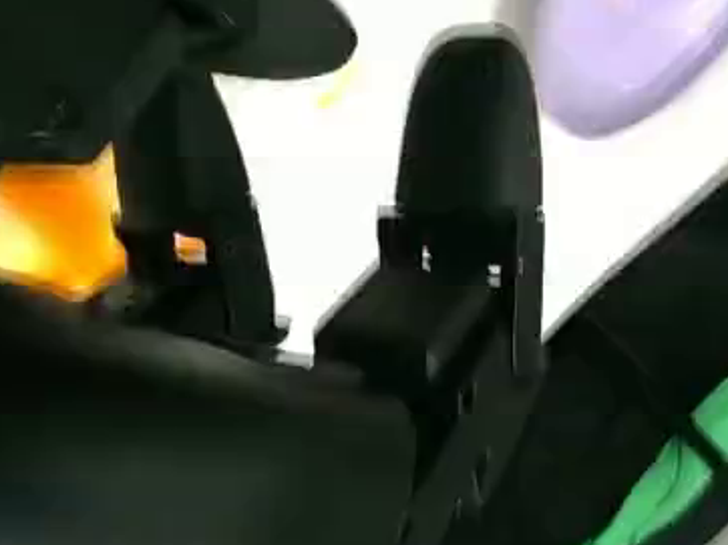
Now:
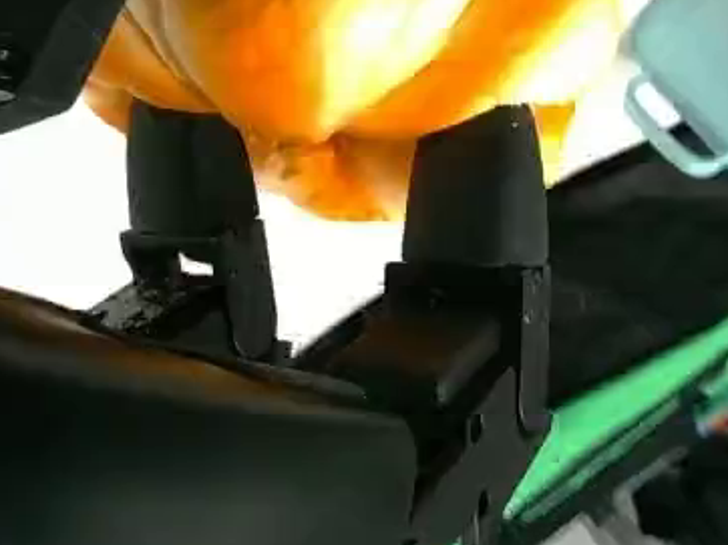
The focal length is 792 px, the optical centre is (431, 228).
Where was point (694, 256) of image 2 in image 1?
out of view
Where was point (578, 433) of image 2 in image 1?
out of view
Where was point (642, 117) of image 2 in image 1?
out of view
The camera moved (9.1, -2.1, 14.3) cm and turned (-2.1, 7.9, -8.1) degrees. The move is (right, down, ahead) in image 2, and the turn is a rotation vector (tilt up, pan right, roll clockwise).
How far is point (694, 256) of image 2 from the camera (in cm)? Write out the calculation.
Same point in image 1: out of view, so can't triangulate
Estimated depth ≈ 85.1 cm
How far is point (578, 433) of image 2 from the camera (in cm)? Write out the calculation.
Same point in image 1: out of view, so can't triangulate
Estimated depth ≈ 82.6 cm
